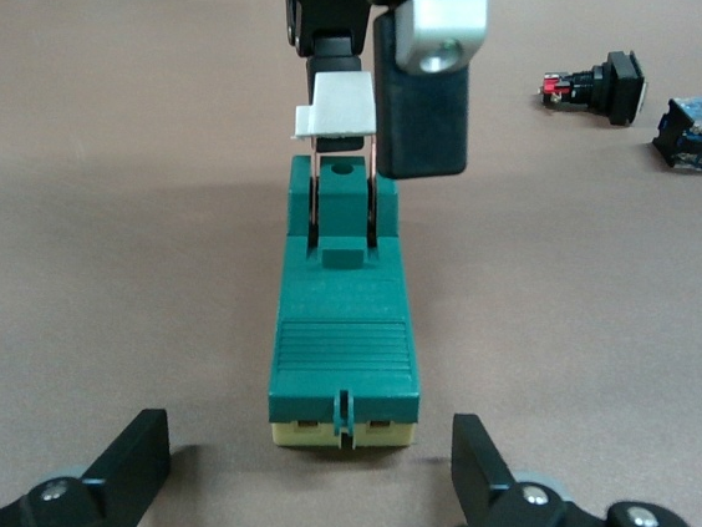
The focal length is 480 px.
Measure the straight-line distance from the spot at 244,45 to the load switch at 344,314.
Answer:
~0.358 m
In this picture, how far from the camera is the load switch at 344,314?
Answer:
~0.157 m
Measure how far the spot at 326,486 and the spot at 262,224 are from each other.
Answer:
~0.133 m
Distance of the spot at 606,310 from the lens?
Answer:
~0.202 m
In the actual world, the spot at 606,310 is how far from the spot at 550,162?
Answer:
~0.120 m
depth of the spot at 550,162
Answer:
~0.291 m
